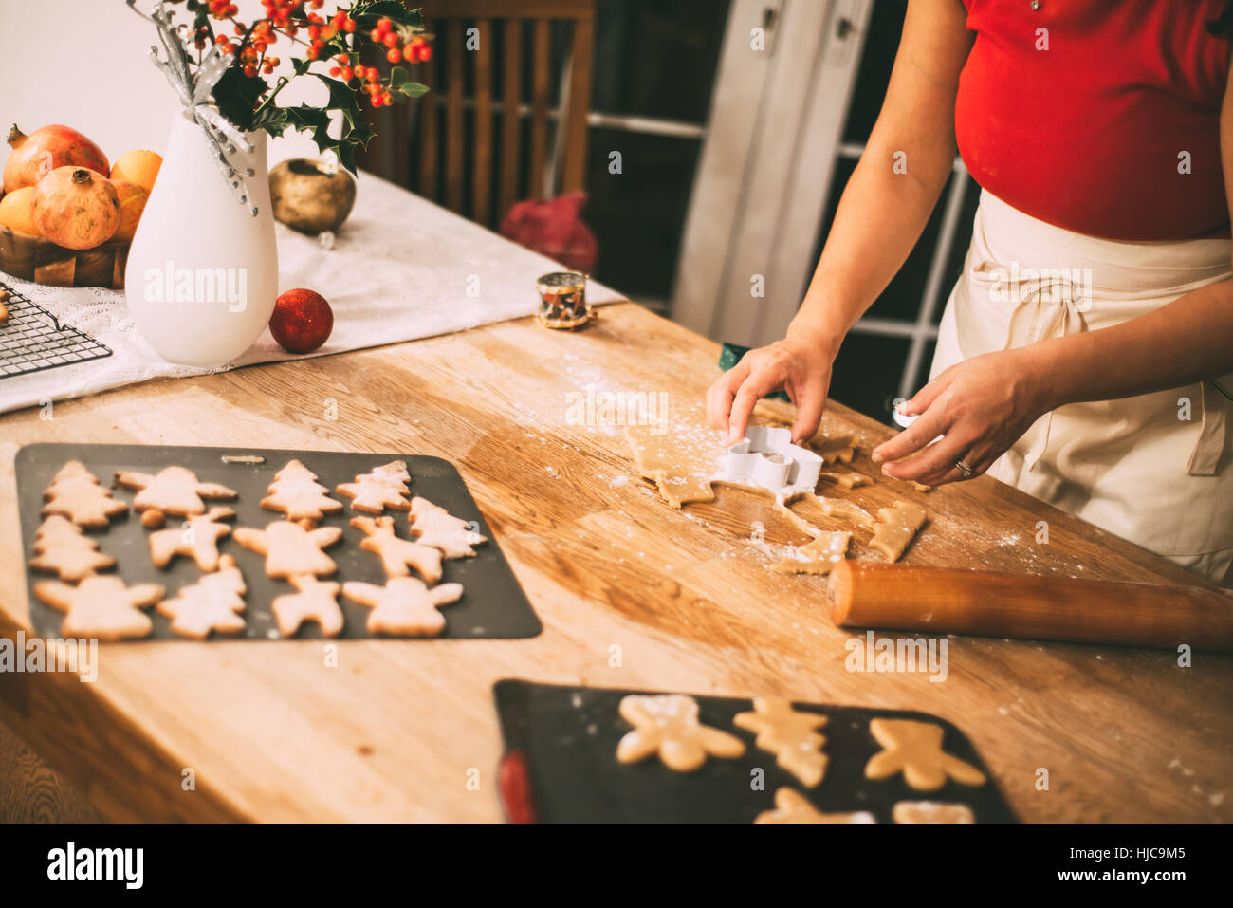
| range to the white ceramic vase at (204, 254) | 1.156 m |
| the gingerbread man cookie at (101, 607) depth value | 0.890 m |
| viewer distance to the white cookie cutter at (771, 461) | 1.181 m |
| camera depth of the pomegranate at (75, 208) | 1.244 m |
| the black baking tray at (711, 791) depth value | 0.858 m |
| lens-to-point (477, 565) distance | 1.009 m |
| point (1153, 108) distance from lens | 1.143 m |
